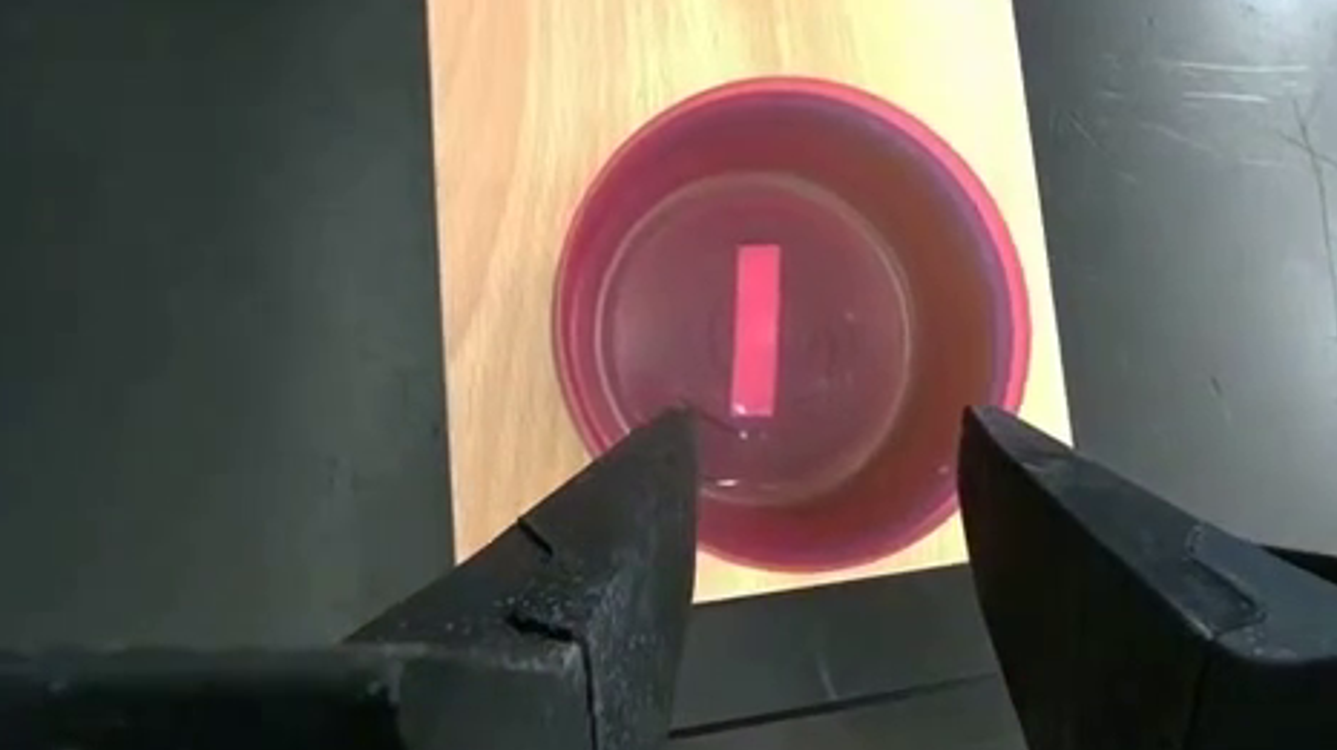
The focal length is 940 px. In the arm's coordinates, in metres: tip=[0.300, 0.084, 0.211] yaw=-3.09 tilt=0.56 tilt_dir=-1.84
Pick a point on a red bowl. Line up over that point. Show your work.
Red bowl: at (789, 277)
Going straight down, the gripper lands at: (666, 461)
Offset right in the image ≈ 0.028 m
Offset up in the image ≈ 0.051 m
Image right, in the arm's axes = (cos(yaw), sin(yaw)) = (cos(-3.09), sin(-3.09)) = (-0.999, -0.052)
Image up, in the arm's axes = (-sin(yaw), cos(yaw)) = (0.052, -0.999)
Move = offset right × image right + offset up × image up = 0.028 × (-0.999, -0.052) + 0.051 × (0.052, -0.999) = (-0.025, -0.052) m
New position = tip + move = (0.300, 0.084) + (-0.025, -0.052) = (0.275, 0.032) m
Distance to move = √((-0.025)² + (-0.052)²) = 0.058 m
Already lined up (within 0.02 m)? 0.058 ≥ 0.02, so no
